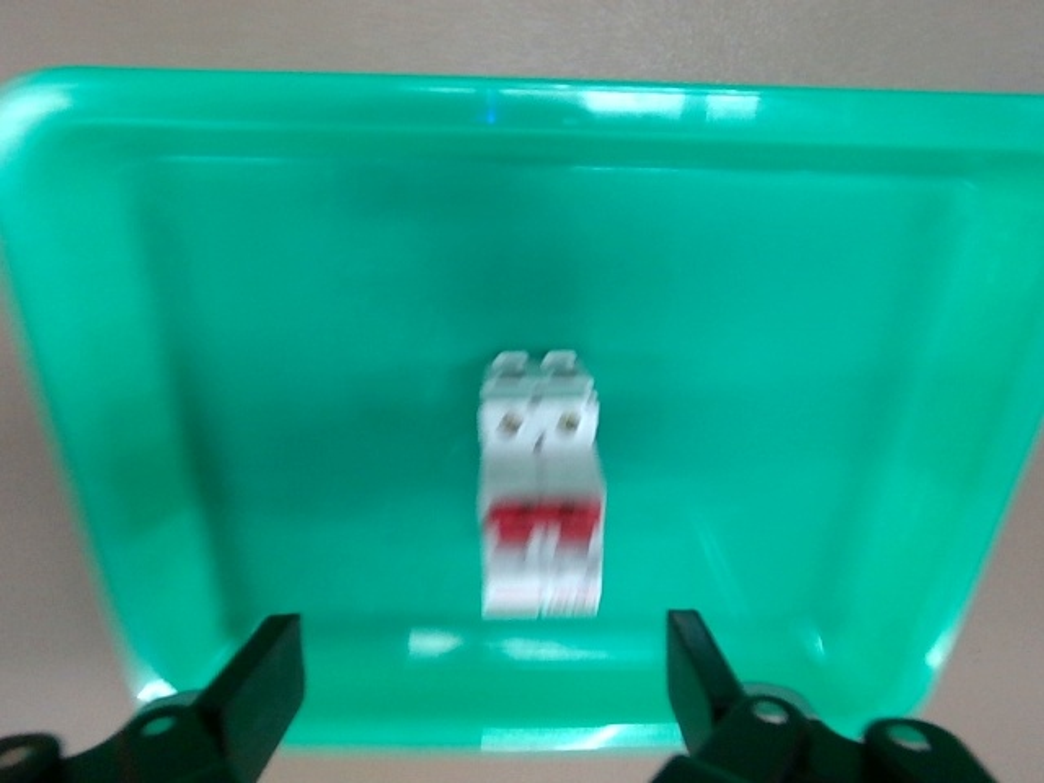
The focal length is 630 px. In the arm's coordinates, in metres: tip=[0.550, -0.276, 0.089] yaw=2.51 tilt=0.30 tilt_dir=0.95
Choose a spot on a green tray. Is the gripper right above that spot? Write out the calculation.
Green tray: at (273, 269)
Where the gripper would land: (487, 562)
Error right in the image ≈ -0.074 m
Error up in the image ≈ 0.074 m
Image right, in the arm's axes = (cos(yaw), sin(yaw)) = (cos(2.51), sin(2.51)) = (-0.807, 0.590)
Image up, in the arm's axes = (-sin(yaw), cos(yaw)) = (-0.590, -0.807)
Move = error right * image right + error up * image up = -0.074 * (-0.807, 0.590) + 0.074 * (-0.590, -0.807) = (0.016, -0.103) m
Target = tip + move = (0.550, -0.276) + (0.016, -0.103) = (0.566, -0.379) m
Length of the move = sqrt(0.016^2 + (-0.103)^2) = 0.104 m
Lined up (within 0.02 m)? 0.104 >= 0.02, so no
